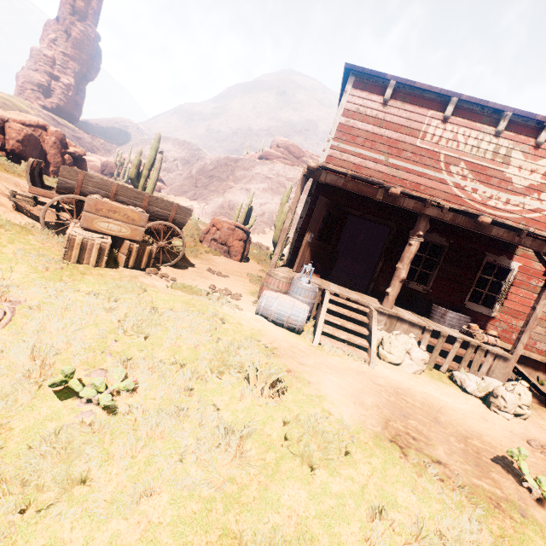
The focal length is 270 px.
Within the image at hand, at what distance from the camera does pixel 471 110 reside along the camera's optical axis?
25.5 ft

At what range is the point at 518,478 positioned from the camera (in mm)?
3508

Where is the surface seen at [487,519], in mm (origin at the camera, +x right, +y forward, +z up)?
(2157, 2744, -2483)

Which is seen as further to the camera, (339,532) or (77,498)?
(339,532)

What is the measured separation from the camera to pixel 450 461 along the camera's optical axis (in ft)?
11.1

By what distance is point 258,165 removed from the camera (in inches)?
1770

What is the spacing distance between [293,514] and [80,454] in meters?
1.87

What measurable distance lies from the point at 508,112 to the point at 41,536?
38.1ft

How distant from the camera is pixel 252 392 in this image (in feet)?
10.9

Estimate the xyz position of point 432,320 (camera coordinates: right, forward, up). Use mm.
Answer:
(4413, 7531, -1306)

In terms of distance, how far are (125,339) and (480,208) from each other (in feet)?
31.3

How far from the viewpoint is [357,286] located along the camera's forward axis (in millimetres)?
10211

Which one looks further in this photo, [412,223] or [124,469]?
[412,223]

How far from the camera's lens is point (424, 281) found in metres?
13.8

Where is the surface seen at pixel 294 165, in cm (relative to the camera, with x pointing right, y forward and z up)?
(395, 4953, 1958)

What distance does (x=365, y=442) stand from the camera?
3.18 meters

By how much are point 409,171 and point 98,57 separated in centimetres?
7376

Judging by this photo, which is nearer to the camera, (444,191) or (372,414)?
(372,414)

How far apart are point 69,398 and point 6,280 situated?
7.31ft

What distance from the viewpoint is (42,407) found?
264cm

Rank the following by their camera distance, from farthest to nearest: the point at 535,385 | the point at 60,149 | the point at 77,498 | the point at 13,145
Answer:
1. the point at 60,149
2. the point at 13,145
3. the point at 535,385
4. the point at 77,498

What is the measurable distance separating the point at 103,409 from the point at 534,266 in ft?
35.2

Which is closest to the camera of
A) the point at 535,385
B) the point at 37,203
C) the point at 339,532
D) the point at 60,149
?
the point at 339,532
